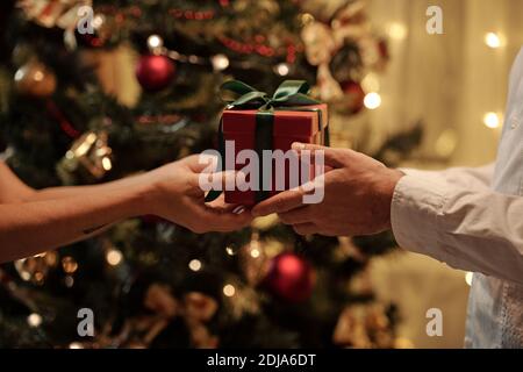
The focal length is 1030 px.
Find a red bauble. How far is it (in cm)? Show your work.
Position in the image: (289, 278)
Edges: (273, 259), (307, 298)
Size in the image = √((307 - 273)² + (298 - 259)²) = 52 px
True size ≈ 7.9 cm
Depth = focal length · true size / size in the image = 1030 · 7.9 / 52 = 156.5 cm
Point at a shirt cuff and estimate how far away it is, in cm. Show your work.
Position in the image: (418, 214)
Edges: (415, 172), (423, 254)
Size in the image = √((423 - 415)² + (254 - 172)²) = 82 px
True size ≈ 9.4 cm
Depth = focal length · true size / size in the image = 1030 · 9.4 / 82 = 118.1 cm
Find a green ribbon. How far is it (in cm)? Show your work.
Position in the image: (263, 116)
Edges: (208, 201), (285, 80)
Size in the image = √((285 - 208)² + (201 - 80)²) = 143 px
True size ≈ 17.2 cm
Depth = focal length · true size / size in the image = 1030 · 17.2 / 143 = 123.9 cm
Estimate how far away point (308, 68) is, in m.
1.671
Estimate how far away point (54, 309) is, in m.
1.662
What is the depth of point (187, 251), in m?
1.572
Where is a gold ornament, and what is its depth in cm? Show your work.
Position in the image: (90, 155)
Edges: (63, 169), (108, 145)
Size in the image = √((108 - 63)² + (169 - 145)²) = 51 px
True size ≈ 7.8 cm
Depth = focal length · true size / size in the image = 1030 · 7.8 / 51 = 157.5 cm
